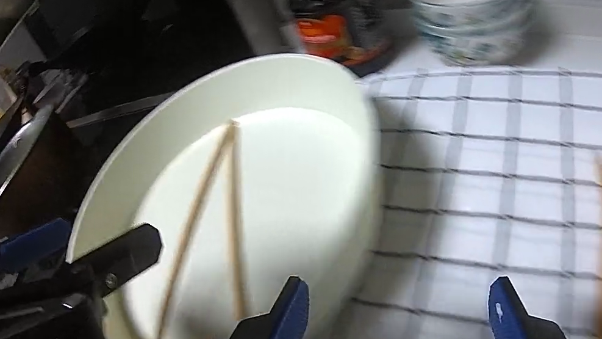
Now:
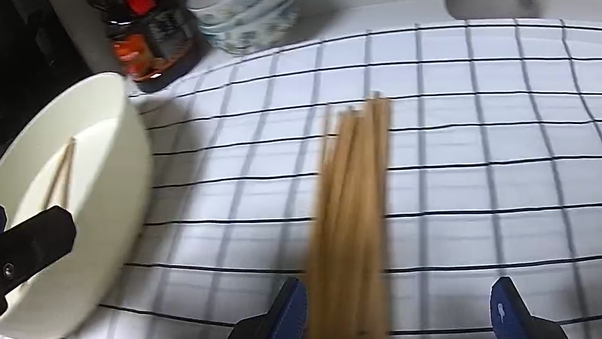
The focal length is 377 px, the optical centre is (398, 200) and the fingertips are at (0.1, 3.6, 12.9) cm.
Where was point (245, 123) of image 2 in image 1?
[490, 149]
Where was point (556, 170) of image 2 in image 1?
out of view
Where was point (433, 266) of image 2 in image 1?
out of view
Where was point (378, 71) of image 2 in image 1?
out of view
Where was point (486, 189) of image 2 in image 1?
out of view
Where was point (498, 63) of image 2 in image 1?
out of view
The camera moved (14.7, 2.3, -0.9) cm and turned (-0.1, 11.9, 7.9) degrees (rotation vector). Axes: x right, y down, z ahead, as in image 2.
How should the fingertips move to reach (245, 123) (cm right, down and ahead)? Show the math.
In image 1: (490, 149)
Lens distortion: too large to triangulate
Depth by eye ≈ 32.2 cm
Right of the camera ≈ -14.1 cm
Down from the camera ≈ -7.1 cm
Offset = (right, down, depth) - fingertips = (-14.1, -7.1, 32.2) - (0.1, 3.6, 12.9) = (-14.2, -10.7, 19.3) cm
Between the fingers? no
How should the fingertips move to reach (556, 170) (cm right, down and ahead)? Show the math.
In image 1: out of view, so can't triangulate
Depth by eye ≈ 25.2 cm
Right of the camera ≈ 11.3 cm
Down from the camera ≈ -2.1 cm
Offset = (right, down, depth) - fingertips = (11.3, -2.1, 25.2) - (0.1, 3.6, 12.9) = (11.2, -5.7, 12.3) cm
Between the fingers? no
